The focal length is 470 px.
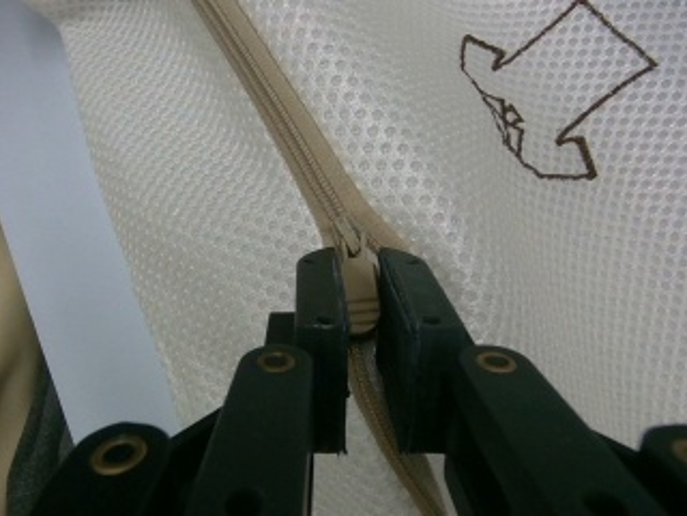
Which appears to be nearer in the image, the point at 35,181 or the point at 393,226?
the point at 393,226

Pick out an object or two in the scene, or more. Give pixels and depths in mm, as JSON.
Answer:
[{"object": "brown outline drawing", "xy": [548, 97], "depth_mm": 154}]

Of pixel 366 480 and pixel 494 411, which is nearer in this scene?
pixel 494 411

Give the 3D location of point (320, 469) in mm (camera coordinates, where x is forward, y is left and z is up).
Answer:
(103, 5, -47)

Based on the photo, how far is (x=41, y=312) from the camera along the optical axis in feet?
0.48

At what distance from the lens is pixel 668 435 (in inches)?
2.35

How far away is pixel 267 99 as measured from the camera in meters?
0.11

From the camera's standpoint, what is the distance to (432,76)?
0.13 meters

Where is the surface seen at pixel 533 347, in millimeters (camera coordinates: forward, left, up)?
(119, -47, -22)

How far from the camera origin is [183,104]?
14.3 cm

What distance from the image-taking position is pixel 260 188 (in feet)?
0.37

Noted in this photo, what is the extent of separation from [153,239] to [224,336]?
0.120 feet

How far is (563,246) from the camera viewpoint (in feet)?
0.47

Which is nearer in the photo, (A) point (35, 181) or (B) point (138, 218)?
(B) point (138, 218)

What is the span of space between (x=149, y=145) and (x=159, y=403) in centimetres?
8.0

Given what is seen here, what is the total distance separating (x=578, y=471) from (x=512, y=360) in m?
0.02

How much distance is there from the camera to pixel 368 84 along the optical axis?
0.10m

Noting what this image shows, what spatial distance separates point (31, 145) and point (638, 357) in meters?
0.21
